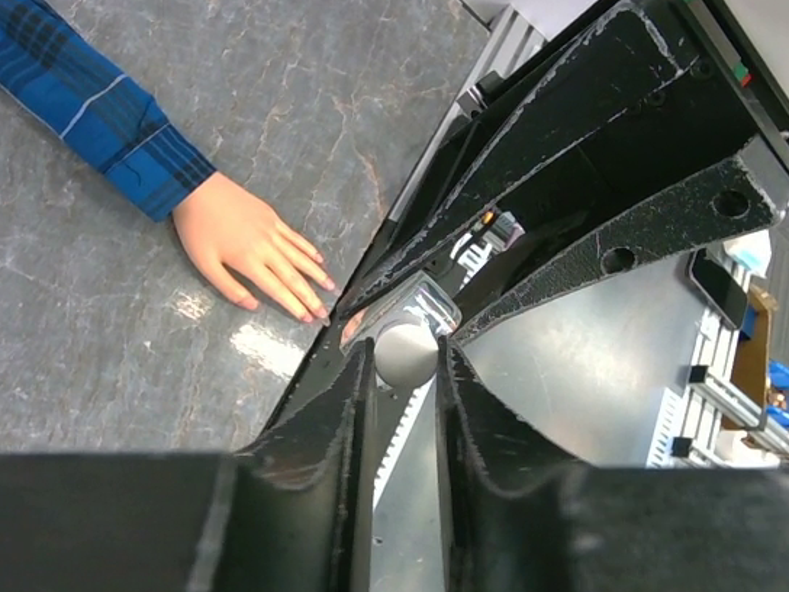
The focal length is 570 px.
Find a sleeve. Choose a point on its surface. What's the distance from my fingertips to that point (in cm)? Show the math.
Where the fingertips would meet: pixel (408, 347), depth ≈ 14.9 cm
Sleeve: pixel (2, 28), depth ≈ 43.5 cm
Ahead = object depth − fingertip depth = 43.5 − 14.9 = 28.6 cm
Right of the fingertips ≈ -31.7 cm
Down from the fingertips ≈ -21.0 cm
Straight-line distance = √(ahead² + right² + down²) = √(28.6² + (-31.7)² + (-21.0)²) = 47.6 cm
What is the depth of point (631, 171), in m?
0.164
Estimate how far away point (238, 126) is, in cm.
55.5
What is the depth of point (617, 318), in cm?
76.9
